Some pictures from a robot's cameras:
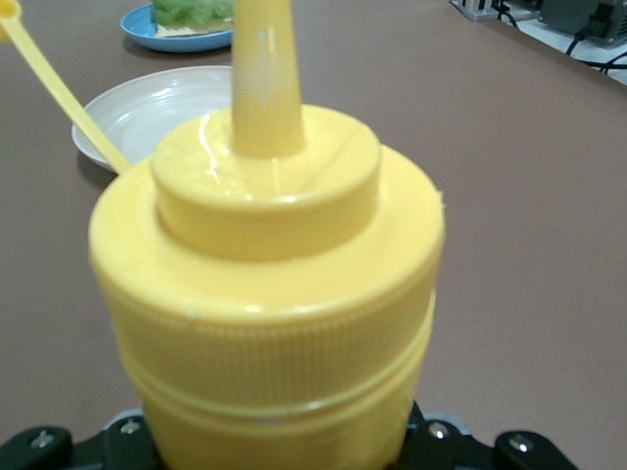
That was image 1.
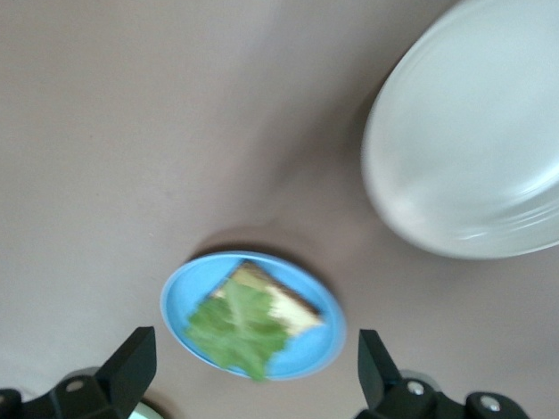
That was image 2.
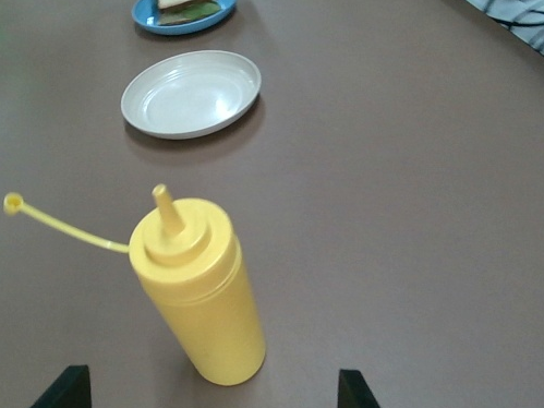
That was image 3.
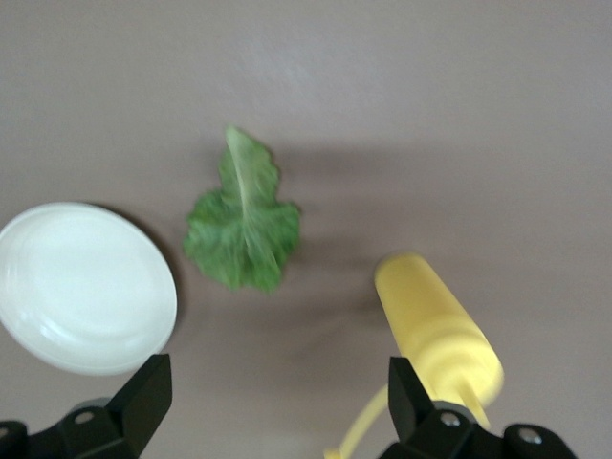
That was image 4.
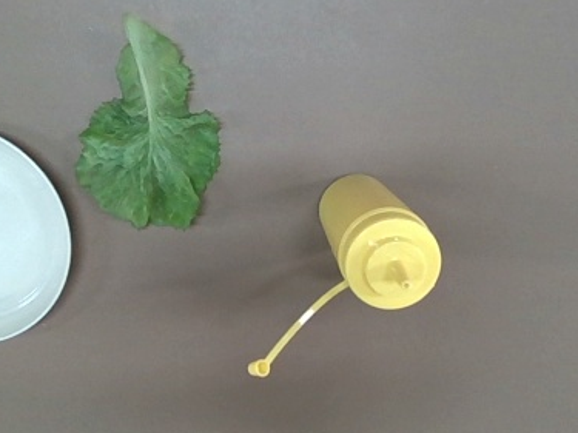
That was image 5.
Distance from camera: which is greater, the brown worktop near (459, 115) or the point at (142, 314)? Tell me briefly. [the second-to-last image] The point at (142, 314) is further.
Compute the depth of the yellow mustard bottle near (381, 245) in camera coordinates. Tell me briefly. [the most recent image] 0.371 meters.
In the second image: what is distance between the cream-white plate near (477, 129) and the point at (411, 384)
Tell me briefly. The distance is about 0.218 meters.
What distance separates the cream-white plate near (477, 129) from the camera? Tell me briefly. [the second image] Somewhere near 0.255 meters.
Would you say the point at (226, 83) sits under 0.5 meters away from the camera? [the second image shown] Yep
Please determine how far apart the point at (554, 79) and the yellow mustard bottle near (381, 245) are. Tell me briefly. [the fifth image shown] Best guess: 0.263 meters.
